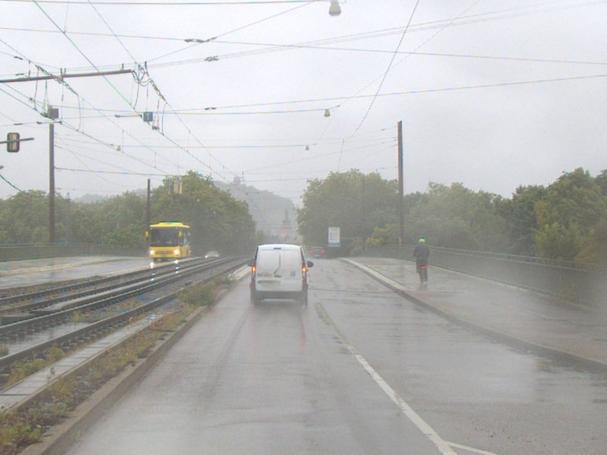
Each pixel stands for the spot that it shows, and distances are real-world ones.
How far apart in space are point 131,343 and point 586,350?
692 cm

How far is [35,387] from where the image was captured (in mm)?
10106

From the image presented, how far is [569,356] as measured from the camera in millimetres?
16543

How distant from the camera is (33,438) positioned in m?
7.86

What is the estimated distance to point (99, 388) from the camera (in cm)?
1120

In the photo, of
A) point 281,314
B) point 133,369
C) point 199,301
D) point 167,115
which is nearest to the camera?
point 133,369

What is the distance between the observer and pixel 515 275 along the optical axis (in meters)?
41.9

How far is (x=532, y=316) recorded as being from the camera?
25.0 meters

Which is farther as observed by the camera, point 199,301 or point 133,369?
point 199,301

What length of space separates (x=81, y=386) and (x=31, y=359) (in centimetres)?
144

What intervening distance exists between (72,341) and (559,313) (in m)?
13.4

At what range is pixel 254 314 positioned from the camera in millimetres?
30938

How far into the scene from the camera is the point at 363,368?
47.6ft

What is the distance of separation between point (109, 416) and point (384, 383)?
4.09 metres

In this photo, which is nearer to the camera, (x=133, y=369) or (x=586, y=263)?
(x=133, y=369)

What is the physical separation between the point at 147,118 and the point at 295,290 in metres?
9.12

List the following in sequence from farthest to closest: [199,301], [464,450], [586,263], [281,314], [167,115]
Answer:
[167,115] → [586,263] → [281,314] → [199,301] → [464,450]

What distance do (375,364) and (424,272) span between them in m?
29.6

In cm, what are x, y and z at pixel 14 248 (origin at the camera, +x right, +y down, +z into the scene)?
(-2138, 148, 7770)

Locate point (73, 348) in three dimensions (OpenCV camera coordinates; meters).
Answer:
(-3.37, 1.69, 15.42)

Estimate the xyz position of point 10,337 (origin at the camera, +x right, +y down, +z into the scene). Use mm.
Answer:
(-5154, 1857, 18486)

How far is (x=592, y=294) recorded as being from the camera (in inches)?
1209
